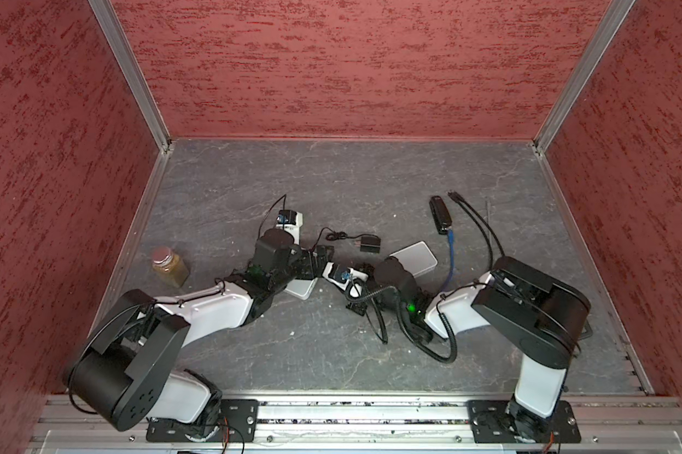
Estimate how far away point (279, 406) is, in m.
0.78
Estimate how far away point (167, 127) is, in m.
1.24
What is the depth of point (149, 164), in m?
1.21
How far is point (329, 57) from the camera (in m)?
1.04
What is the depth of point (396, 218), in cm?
106.1
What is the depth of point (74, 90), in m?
0.85
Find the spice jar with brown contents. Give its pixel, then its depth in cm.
(173, 266), 87.0 cm
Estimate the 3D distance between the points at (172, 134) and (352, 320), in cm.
82.0
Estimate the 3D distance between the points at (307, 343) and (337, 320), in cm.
8.0
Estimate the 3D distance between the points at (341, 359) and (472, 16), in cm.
84.4
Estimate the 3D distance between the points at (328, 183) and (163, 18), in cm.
59.5
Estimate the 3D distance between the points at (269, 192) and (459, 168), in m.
0.57
